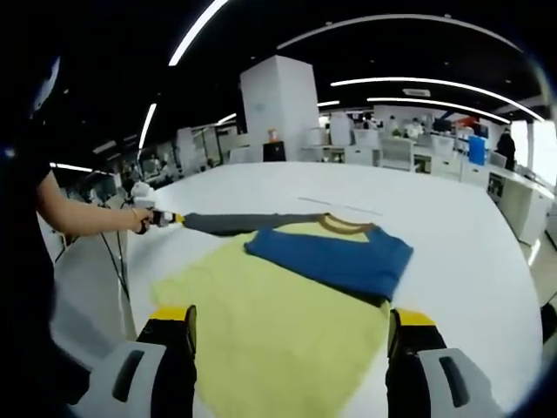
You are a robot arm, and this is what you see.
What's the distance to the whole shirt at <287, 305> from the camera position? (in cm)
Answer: about 23.9 cm
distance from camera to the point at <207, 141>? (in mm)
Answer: about 5178 mm
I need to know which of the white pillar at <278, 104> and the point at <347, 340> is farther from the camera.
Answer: the white pillar at <278, 104>
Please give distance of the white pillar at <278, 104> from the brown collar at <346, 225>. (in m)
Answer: about 2.936 m
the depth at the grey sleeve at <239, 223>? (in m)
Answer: about 0.486 m
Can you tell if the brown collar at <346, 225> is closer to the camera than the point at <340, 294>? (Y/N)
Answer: N
